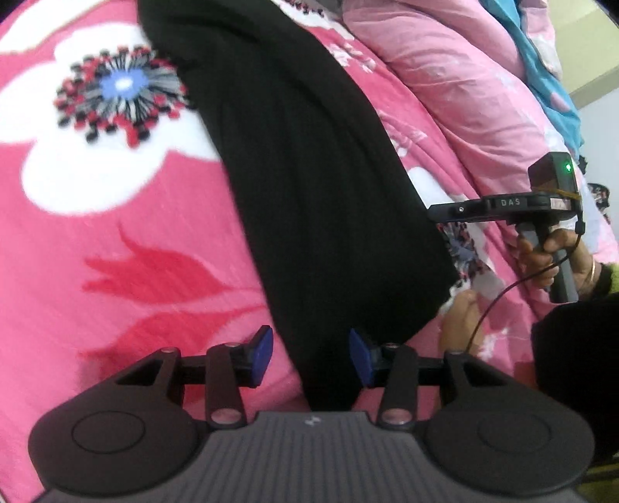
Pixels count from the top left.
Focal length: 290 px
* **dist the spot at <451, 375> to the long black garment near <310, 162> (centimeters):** 19.4
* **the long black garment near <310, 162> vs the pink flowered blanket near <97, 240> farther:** long black garment
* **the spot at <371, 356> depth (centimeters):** 9.9
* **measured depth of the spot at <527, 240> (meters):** 0.265
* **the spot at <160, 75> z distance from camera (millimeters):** 179
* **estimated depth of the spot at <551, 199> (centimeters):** 22.0
